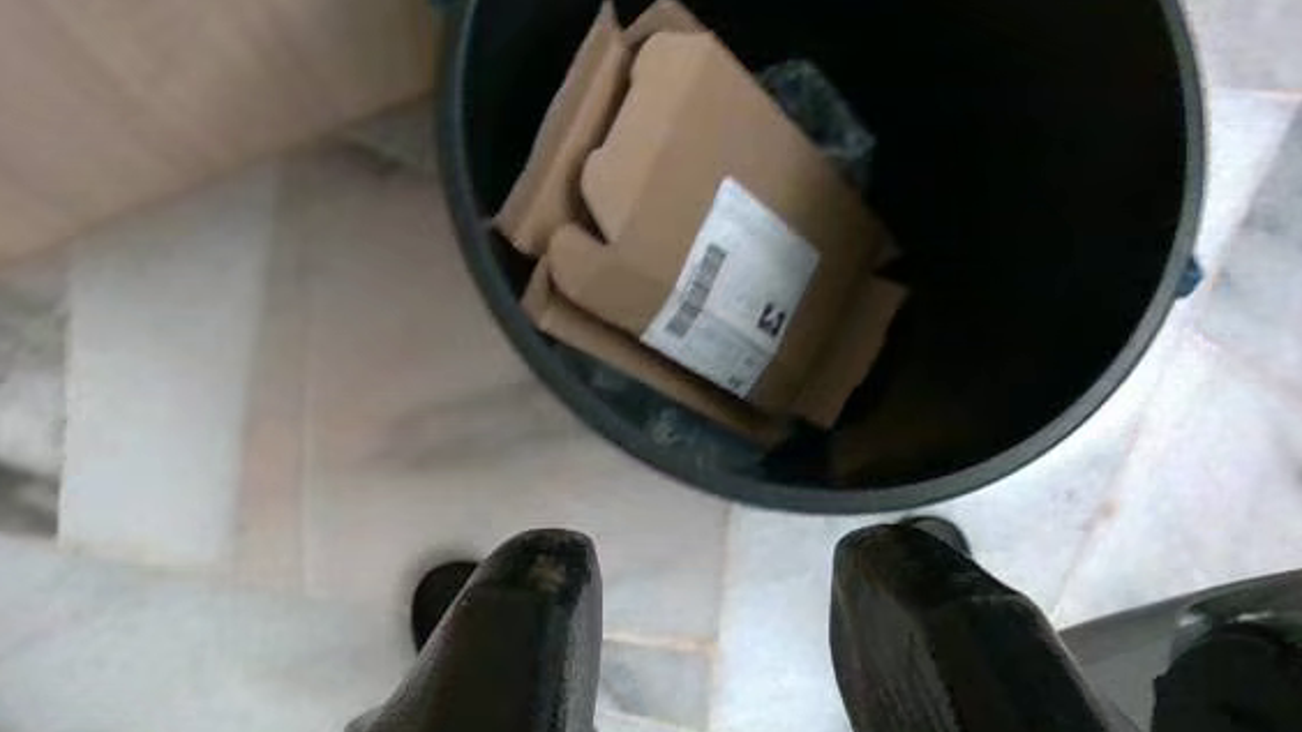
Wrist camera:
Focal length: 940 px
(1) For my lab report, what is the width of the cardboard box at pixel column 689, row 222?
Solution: 0.151 meters
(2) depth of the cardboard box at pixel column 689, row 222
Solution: 0.454 meters
